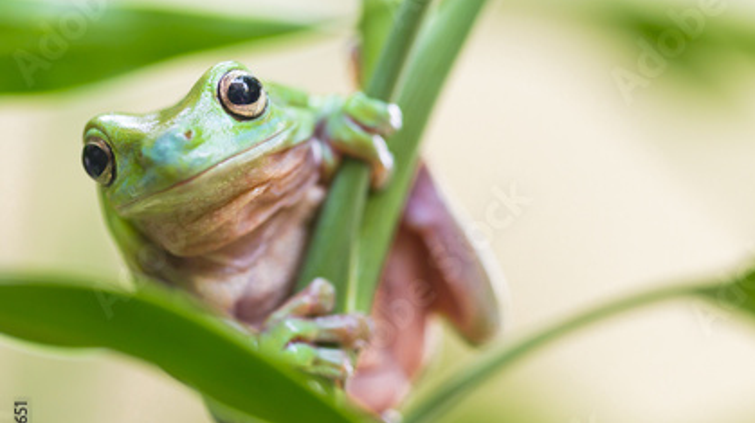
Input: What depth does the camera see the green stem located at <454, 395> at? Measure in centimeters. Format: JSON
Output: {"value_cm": 26.5}
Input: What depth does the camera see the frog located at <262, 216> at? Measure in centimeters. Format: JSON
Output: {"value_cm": 26.5}
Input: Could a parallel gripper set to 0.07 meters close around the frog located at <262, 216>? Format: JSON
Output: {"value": true}
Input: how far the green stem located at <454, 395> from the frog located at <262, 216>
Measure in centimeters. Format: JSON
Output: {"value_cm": 4.2}
